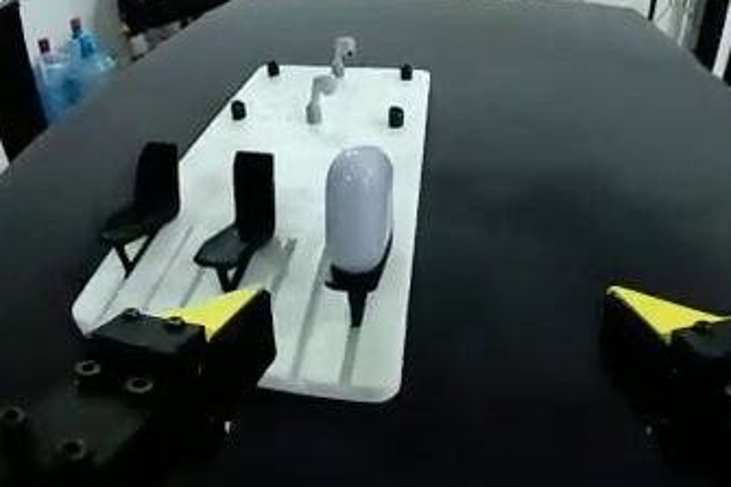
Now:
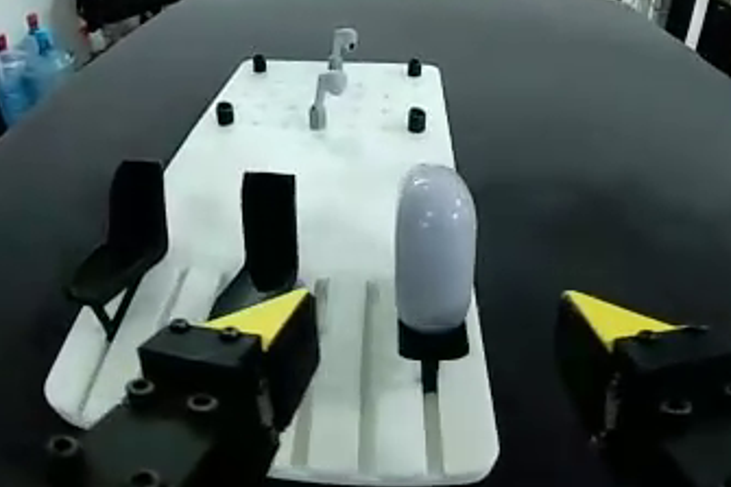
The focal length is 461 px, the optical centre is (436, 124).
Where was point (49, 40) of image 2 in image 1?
[91, 43]
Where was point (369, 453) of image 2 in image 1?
[300, 363]
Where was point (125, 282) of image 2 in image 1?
[145, 230]
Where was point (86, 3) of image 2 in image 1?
[128, 8]
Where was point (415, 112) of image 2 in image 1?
[394, 110]
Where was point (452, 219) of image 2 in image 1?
[364, 182]
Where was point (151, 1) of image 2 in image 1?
[192, 6]
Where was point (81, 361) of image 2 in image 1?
[101, 294]
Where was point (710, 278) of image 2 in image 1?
[641, 262]
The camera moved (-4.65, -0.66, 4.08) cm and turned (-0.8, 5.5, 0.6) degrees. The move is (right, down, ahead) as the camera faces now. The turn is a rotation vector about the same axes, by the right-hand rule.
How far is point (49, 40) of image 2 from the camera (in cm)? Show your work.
In image 1: (91, 43)
Lens distortion: too large to triangulate
Depth ≈ 126.8 cm
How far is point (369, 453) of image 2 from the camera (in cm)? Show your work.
In image 1: (300, 363)
Lens distortion: too large to triangulate
Depth ≈ 11.0 cm
